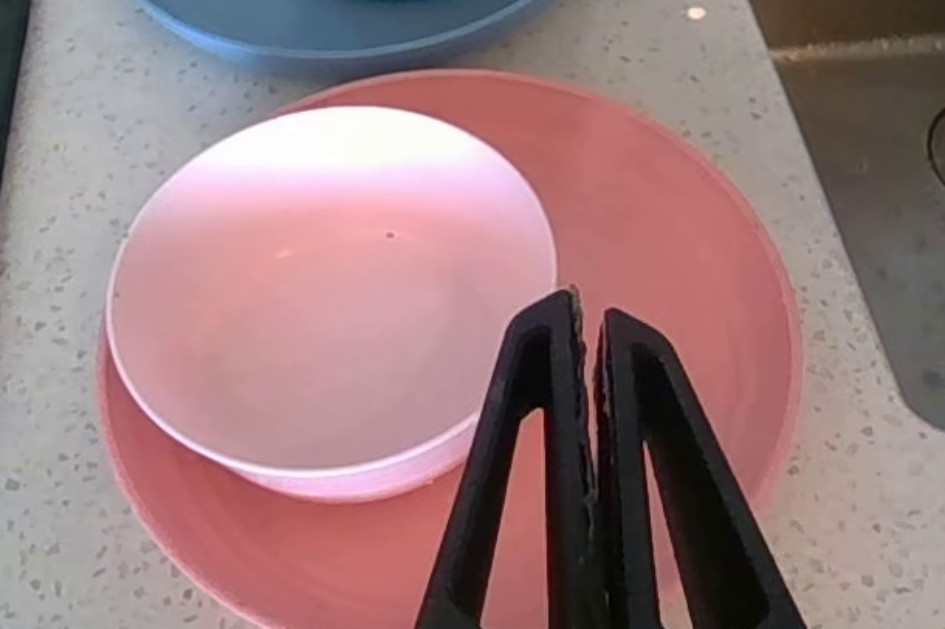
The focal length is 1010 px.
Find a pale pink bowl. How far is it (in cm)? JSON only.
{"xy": [333, 259], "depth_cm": 32.9}
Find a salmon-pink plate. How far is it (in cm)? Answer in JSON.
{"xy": [307, 564], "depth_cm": 28.6}
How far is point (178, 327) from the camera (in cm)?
30.6
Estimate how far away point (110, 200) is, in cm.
36.6
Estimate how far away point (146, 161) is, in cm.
37.4
